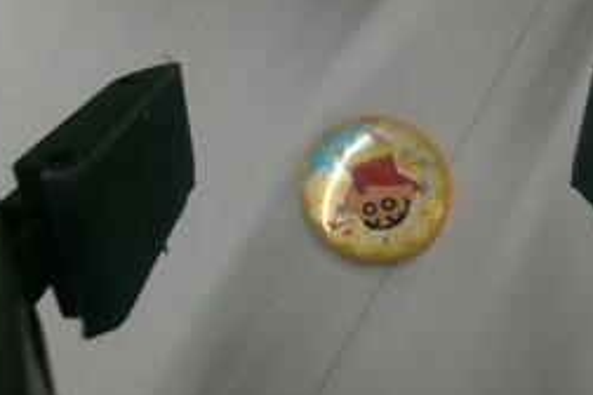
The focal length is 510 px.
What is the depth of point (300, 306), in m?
0.141
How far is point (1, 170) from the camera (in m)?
0.151
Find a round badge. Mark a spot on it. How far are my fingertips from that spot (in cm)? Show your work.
Where the fingertips would meet: pixel (373, 121), depth: about 10.8 cm
Round badge: pixel (372, 182), depth: about 14.7 cm
Forward = object depth - fingertip depth = 14.7 - 10.8 = 3.9 cm
Right of the fingertips: about 0.2 cm
Down from the fingertips: about 1.6 cm
Distance = sqrt(forward^2 + right^2 + down^2) = sqrt(3.9^2 + 0.2^2 + 1.6^2) = 4.2 cm
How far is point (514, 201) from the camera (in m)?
0.154
